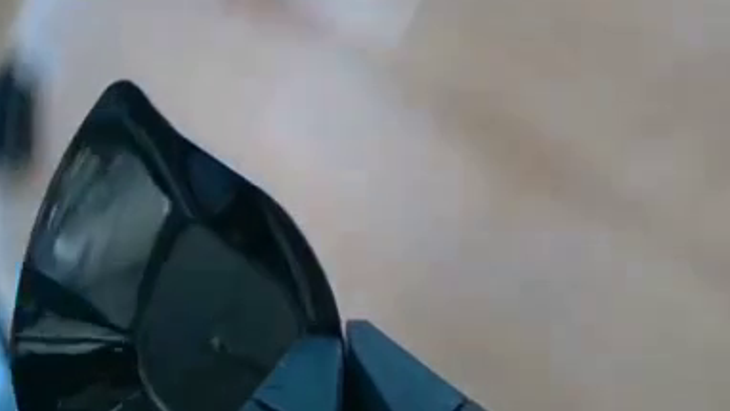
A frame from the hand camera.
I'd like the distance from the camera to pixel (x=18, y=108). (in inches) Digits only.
12.9

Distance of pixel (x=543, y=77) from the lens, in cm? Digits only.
15.8

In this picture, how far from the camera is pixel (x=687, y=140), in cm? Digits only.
13.8

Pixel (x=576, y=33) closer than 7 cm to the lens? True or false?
False.

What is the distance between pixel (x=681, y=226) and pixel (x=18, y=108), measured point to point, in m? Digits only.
0.326

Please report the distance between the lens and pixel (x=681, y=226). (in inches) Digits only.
5.4

